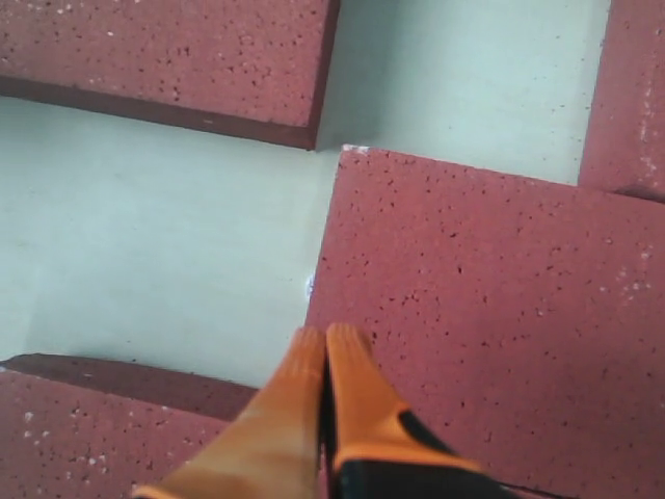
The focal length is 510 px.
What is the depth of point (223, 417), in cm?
20.8
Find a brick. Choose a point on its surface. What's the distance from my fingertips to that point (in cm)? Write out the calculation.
Where the fingertips would meet: at (328, 363), depth ≈ 12.0 cm
Brick: at (504, 291), depth ≈ 20.2 cm
Ahead = object depth - fingertip depth = 20.2 - 12.0 = 8.2 cm
Right of the fingertips ≈ 6.9 cm
Down from the fingertips ≈ -0.7 cm
Straight-line distance = sqrt(ahead^2 + right^2 + down^2) = sqrt(8.2^2 + 6.9^2 + (-0.7)^2) = 10.7 cm
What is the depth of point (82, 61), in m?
0.211
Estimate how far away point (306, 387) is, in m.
0.087
